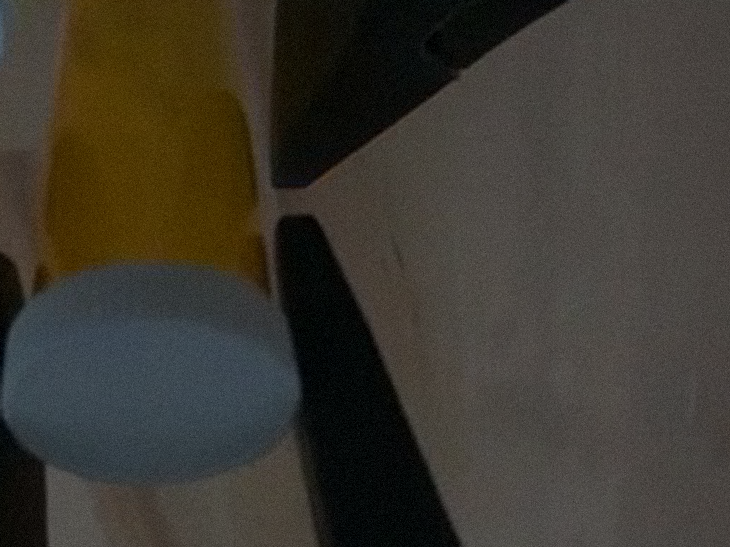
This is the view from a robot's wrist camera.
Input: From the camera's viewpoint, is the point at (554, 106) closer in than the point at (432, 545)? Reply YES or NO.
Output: NO
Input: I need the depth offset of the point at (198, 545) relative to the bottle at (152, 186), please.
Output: approx. 26.2 centimeters
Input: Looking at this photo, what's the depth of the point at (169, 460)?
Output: approx. 7.6 centimeters
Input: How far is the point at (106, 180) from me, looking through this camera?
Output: approx. 7.8 centimeters
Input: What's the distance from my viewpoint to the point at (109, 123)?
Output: approx. 8.5 centimeters
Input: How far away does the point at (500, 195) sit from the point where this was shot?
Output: approx. 25.8 centimeters
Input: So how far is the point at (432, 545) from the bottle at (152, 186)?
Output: approx. 3.7 centimeters
